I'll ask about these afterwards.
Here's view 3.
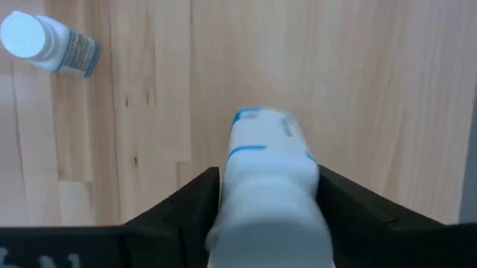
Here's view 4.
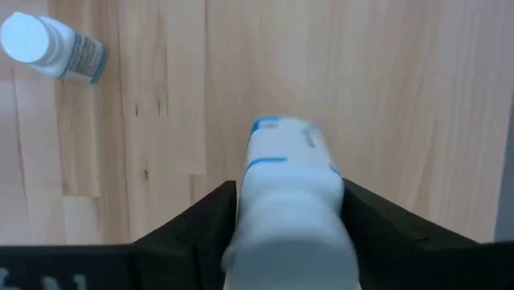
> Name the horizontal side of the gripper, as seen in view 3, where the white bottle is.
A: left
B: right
A
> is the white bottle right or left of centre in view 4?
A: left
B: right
A
